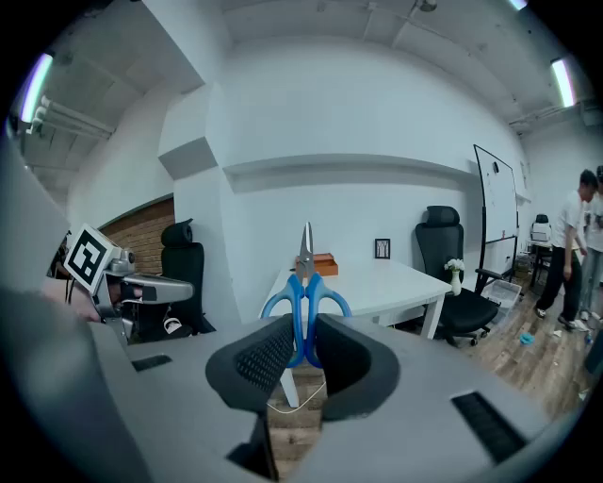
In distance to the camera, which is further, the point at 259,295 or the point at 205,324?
the point at 259,295

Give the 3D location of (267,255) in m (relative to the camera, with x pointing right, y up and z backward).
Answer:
(-0.276, -0.106, -1.096)

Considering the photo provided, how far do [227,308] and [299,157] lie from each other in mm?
1185

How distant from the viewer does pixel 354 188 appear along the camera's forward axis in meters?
1.05

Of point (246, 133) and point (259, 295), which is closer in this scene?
point (246, 133)

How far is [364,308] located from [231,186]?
1143 millimetres

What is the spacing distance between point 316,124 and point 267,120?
34.5 centimetres

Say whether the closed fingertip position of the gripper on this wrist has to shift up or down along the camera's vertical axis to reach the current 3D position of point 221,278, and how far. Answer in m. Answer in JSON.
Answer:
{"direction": "down", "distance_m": 0.205}

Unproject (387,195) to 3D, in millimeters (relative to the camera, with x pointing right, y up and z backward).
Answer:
(713, 384, -1055)

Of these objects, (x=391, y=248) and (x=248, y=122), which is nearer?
(x=248, y=122)

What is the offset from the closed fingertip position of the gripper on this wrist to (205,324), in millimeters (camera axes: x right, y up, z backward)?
(-582, -457, -594)

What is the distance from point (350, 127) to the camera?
2.723 feet

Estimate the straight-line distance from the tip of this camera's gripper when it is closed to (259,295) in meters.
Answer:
1.16

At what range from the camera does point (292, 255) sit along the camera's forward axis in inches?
43.26

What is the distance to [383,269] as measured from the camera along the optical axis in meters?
0.83

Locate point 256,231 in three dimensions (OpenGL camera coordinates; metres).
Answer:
(-0.353, 0.079, -1.075)

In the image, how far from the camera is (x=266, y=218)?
1065mm

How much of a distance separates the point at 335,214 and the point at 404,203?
2.111 ft

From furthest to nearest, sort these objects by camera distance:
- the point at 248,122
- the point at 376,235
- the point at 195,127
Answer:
the point at 376,235, the point at 248,122, the point at 195,127

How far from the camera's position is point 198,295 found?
68.2 cm

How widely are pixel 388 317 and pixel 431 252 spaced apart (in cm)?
73.9

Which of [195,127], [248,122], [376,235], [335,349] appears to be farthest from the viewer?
[376,235]

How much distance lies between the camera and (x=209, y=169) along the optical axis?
0.81 m

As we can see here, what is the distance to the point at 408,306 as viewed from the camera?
469 millimetres

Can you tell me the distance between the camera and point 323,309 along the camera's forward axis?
1.581ft

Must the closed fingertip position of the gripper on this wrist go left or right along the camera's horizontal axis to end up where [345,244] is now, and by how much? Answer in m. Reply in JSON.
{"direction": "right", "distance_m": 0.346}

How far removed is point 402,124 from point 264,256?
5.208 ft
